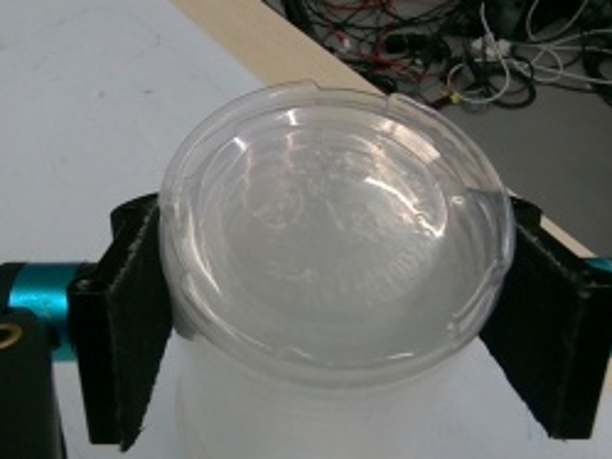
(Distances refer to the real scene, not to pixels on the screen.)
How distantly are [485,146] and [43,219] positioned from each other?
3.658 feet

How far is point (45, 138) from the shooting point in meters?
0.32

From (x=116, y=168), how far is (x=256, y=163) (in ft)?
0.79

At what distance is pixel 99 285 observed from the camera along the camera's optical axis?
0.236ft

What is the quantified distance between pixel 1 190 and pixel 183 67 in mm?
144

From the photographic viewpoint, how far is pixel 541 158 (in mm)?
1228

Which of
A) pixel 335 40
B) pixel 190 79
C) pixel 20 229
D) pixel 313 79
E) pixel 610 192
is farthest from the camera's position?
pixel 335 40

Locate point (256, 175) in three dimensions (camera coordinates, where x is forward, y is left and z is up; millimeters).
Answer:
(93, 9, 10)

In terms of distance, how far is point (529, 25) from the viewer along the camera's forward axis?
1354 millimetres

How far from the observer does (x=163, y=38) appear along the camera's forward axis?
377mm

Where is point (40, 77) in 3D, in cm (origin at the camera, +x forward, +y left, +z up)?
(34.9, 18.3, 10.5)

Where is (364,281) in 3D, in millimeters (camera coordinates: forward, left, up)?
(85, -9, -8)

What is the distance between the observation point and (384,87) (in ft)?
4.26

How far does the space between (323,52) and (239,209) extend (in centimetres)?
34.4

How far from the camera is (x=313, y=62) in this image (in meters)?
0.40

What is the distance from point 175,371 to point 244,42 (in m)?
0.27

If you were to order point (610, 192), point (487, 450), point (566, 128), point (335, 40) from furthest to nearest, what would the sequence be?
1. point (335, 40)
2. point (566, 128)
3. point (610, 192)
4. point (487, 450)

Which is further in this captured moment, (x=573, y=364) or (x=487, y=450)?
(x=487, y=450)

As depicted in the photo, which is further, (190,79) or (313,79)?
(313,79)

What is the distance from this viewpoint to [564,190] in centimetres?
118.5

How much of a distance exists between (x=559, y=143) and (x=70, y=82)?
3.831 ft

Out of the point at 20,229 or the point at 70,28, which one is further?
the point at 70,28

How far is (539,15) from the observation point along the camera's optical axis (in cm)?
135.0
